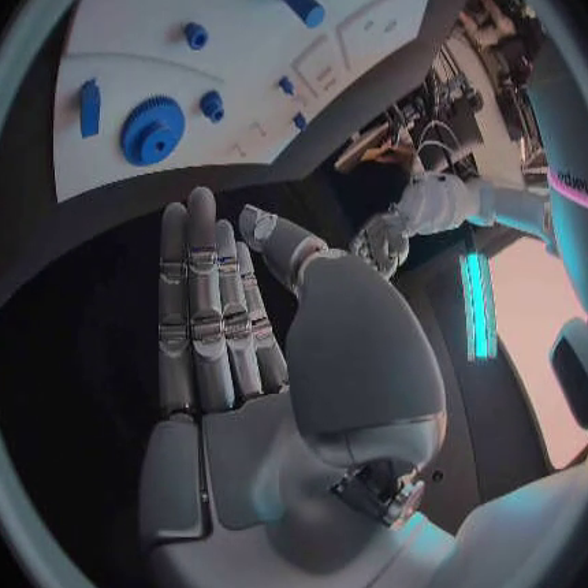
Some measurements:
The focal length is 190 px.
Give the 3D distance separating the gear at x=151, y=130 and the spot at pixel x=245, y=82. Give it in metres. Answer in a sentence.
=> As the crow flies, the gear at x=151, y=130 to the spot at pixel x=245, y=82 is 0.109 m.
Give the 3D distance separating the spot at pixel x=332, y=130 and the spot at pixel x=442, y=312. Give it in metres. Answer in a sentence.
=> As the crow flies, the spot at pixel x=332, y=130 to the spot at pixel x=442, y=312 is 2.199 m.
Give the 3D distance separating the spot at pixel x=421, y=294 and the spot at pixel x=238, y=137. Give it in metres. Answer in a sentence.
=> As the crow flies, the spot at pixel x=421, y=294 to the spot at pixel x=238, y=137 is 2.676 m.
